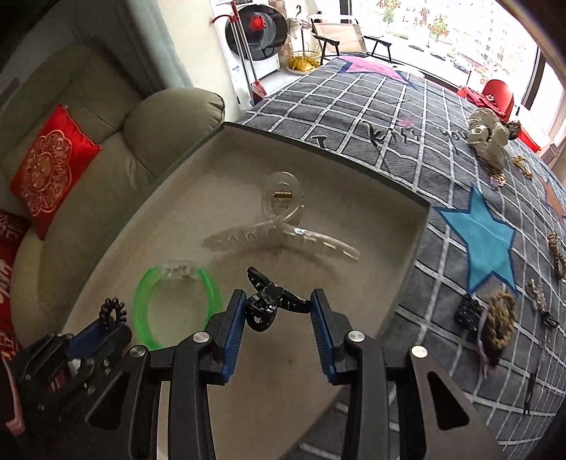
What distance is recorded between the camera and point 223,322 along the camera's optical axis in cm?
8.9

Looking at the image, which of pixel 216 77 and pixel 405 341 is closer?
pixel 405 341

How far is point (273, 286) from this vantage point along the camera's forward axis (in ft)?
0.39

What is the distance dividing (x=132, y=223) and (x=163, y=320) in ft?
0.30

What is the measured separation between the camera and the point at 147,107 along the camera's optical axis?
0.47 metres

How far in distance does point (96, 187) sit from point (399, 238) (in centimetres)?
61.7

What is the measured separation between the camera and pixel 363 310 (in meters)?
0.14

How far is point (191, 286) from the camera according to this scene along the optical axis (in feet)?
0.51

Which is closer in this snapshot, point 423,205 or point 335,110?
point 423,205

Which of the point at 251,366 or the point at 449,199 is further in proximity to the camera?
the point at 449,199

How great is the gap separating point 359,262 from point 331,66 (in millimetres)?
417

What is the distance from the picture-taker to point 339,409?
0.361 ft

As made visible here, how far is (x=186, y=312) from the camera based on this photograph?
0.15 meters

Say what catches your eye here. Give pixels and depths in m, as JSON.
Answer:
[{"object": "cloth", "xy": [353, 117], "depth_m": 0.229}, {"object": "tray", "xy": [406, 226], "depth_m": 0.149}]

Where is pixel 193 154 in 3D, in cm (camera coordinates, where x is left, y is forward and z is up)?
(8.2, 19.2, 8.6)

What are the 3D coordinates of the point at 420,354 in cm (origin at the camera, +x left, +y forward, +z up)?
(-5.5, 6.2, -4.3)

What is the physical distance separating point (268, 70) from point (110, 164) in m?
1.63

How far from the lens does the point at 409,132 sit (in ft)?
0.69
